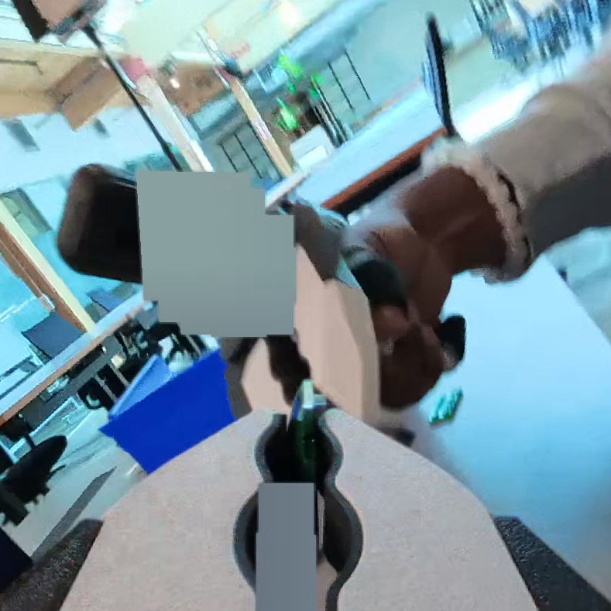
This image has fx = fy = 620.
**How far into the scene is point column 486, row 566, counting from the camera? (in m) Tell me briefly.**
0.080 meters, roughly.

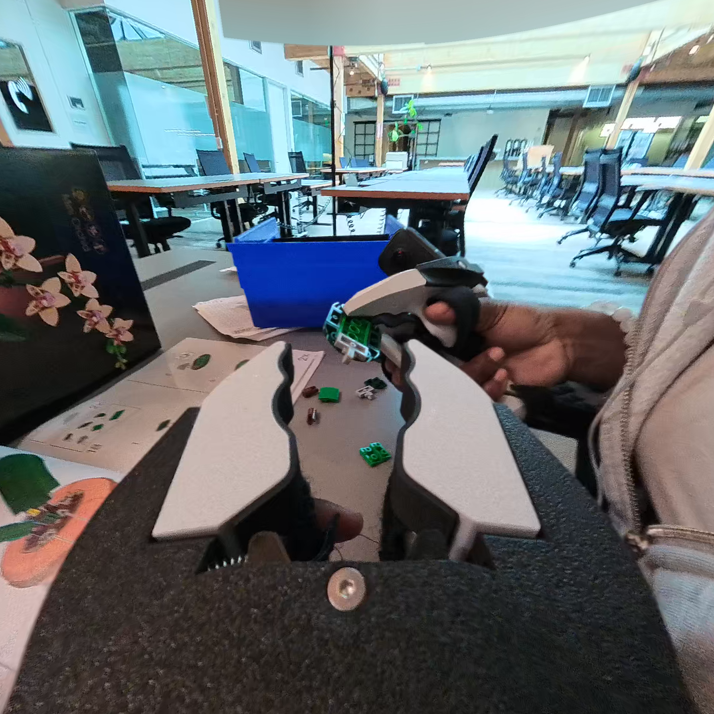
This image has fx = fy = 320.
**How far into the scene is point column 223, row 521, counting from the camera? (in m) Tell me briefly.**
0.062 meters, roughly.

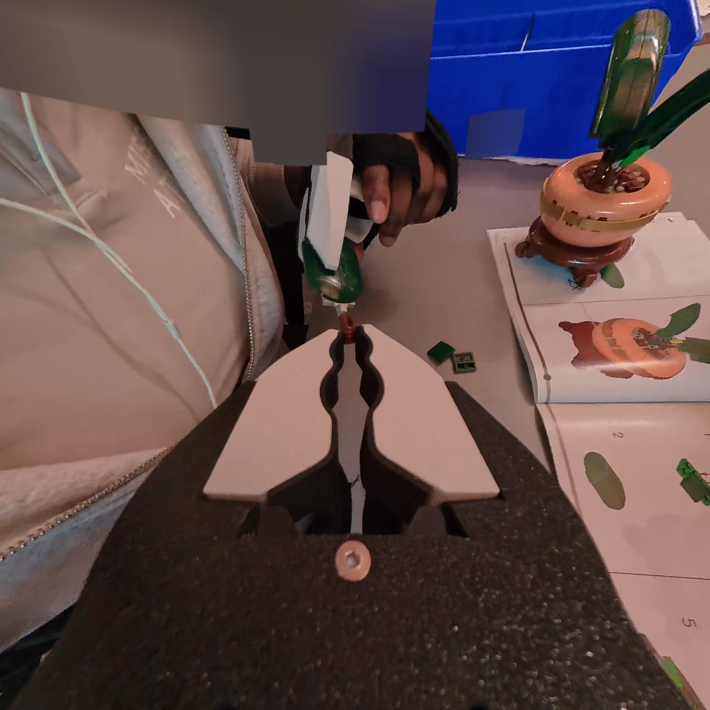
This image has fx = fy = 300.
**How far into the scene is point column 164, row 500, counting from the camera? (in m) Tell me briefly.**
0.062 meters, roughly.

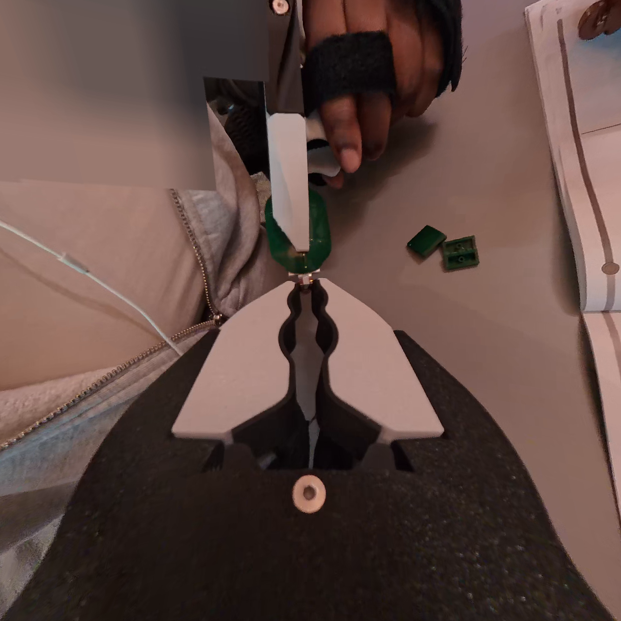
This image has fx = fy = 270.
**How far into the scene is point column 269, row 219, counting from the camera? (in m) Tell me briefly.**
0.135 meters, roughly.

